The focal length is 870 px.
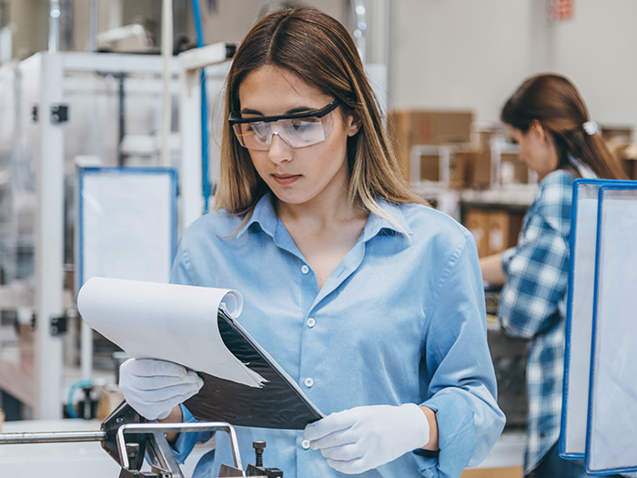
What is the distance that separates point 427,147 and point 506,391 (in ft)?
11.7

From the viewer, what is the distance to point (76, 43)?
345cm

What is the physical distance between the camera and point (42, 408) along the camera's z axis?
2.84 meters

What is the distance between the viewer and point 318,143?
1253 millimetres

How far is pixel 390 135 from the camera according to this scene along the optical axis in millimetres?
1497

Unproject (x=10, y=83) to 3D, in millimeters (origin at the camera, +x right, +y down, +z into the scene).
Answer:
(-1123, -569, 3283)

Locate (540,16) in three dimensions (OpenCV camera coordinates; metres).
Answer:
(1.78, -1.79, 6.92)

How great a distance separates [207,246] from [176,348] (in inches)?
11.6

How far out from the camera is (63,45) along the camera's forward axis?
11.0 ft

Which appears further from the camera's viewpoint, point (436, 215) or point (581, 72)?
point (581, 72)

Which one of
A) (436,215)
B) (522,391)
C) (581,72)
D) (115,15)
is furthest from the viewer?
(581,72)

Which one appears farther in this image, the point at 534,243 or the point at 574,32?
the point at 574,32

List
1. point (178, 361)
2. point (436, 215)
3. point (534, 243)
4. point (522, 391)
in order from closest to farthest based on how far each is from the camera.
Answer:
point (178, 361), point (436, 215), point (534, 243), point (522, 391)

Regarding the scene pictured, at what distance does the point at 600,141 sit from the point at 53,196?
1.64 m

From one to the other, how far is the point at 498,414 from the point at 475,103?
6.60 metres

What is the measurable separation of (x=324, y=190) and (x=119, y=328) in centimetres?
41

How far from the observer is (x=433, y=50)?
7.99 m

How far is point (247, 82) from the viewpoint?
1.29 meters

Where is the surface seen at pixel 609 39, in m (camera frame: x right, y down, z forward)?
(2.13, -1.46, 6.27)

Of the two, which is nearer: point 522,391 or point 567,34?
point 522,391

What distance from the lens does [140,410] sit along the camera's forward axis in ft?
3.97

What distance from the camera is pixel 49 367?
9.26ft

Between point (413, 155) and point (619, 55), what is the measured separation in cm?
168
